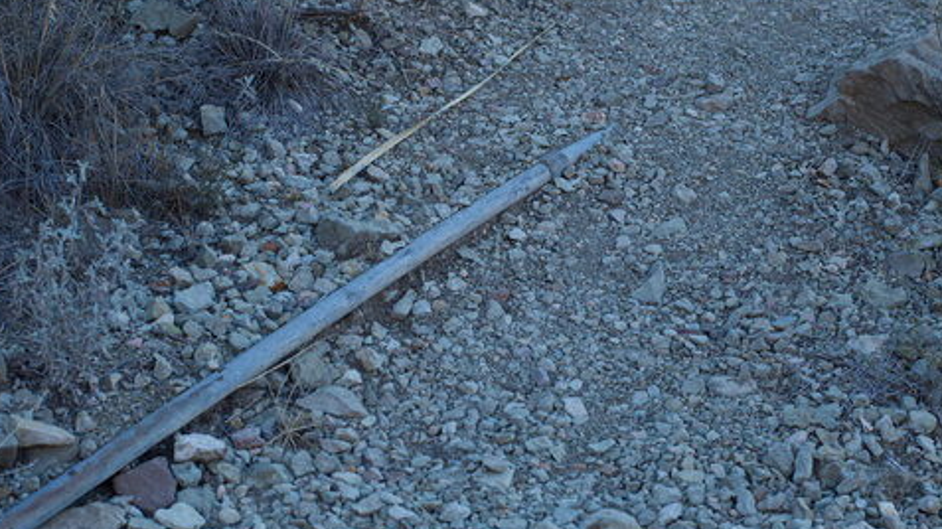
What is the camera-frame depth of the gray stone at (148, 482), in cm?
281.6
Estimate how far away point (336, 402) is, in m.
3.109
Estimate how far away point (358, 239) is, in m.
3.500
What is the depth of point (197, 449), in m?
2.910
